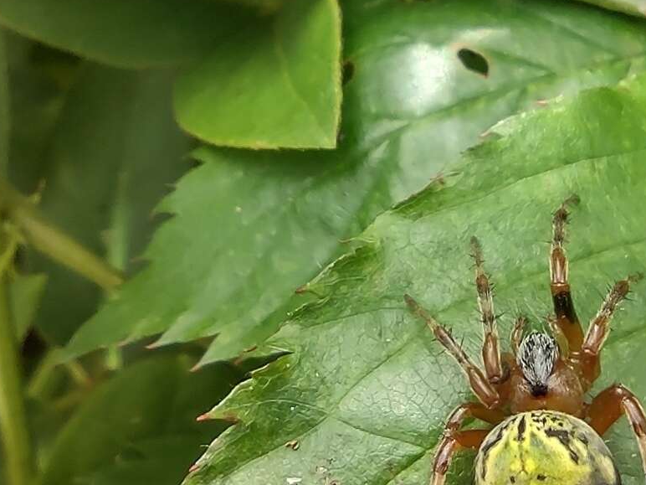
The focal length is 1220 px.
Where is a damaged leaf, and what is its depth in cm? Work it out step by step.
Position in the image: (373, 154)
Edges: (79, 348), (592, 9)
Size in the image = √((592 − 79)² + (348 − 9)²) = 615 px
Real size ≈ 4.6 cm
Depth = focal length × real size / size in the image = 1220 × 4.6 / 615 = 9.1 cm
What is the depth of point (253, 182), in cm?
9.3
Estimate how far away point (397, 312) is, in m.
0.082
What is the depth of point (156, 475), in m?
0.103
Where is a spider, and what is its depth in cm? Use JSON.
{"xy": [541, 430], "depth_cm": 8.7}
